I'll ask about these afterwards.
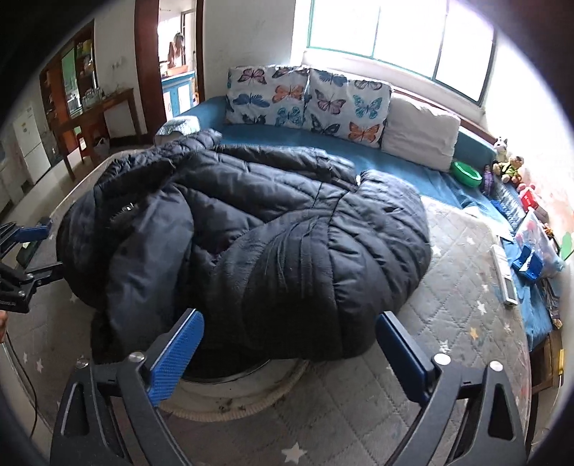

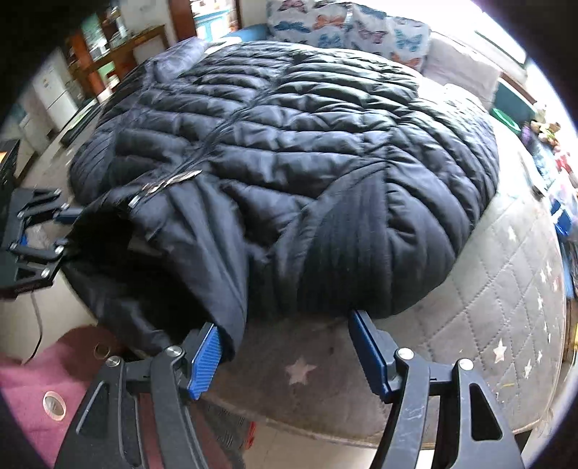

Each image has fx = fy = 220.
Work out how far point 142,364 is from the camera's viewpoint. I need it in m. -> 0.061
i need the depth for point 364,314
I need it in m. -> 0.101
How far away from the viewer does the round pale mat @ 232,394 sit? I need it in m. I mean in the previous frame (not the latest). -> 0.167
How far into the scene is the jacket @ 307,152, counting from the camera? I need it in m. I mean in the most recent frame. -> 0.136
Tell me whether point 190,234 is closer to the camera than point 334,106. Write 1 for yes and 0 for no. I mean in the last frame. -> 1
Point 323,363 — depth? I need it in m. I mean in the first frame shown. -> 0.193
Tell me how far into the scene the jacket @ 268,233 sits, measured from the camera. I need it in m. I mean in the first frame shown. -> 0.136
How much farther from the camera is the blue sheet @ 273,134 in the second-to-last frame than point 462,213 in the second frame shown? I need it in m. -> 1.141
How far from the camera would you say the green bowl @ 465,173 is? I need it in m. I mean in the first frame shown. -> 1.056
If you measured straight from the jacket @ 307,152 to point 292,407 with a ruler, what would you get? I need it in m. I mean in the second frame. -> 0.166
